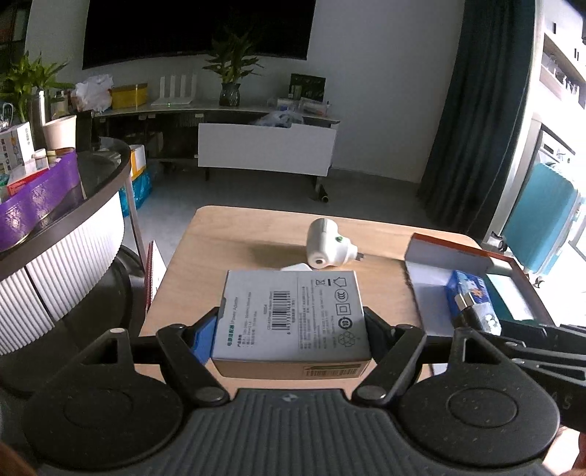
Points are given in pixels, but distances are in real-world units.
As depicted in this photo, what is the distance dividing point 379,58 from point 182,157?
1.17 metres

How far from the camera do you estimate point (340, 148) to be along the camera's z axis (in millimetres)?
1501

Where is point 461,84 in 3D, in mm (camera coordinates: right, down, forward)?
(905, -918, 1075)

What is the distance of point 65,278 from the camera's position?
0.35 m

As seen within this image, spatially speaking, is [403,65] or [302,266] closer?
[302,266]

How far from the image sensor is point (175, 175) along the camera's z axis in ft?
4.48

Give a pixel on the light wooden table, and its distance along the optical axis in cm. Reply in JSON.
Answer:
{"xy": [234, 234], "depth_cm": 40.3}

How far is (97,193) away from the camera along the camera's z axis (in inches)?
14.31

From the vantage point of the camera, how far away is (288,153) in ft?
3.58

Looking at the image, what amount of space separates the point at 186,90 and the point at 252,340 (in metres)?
1.48

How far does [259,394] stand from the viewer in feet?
0.20

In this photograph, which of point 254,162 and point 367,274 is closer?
point 367,274

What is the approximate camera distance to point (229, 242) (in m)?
0.39

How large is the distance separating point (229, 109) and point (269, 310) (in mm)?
1153

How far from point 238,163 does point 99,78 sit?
91.5 centimetres

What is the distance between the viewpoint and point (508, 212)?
1.29 metres

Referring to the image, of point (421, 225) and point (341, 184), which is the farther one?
point (341, 184)

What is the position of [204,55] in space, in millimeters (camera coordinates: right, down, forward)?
(-458, -1014, 1089)
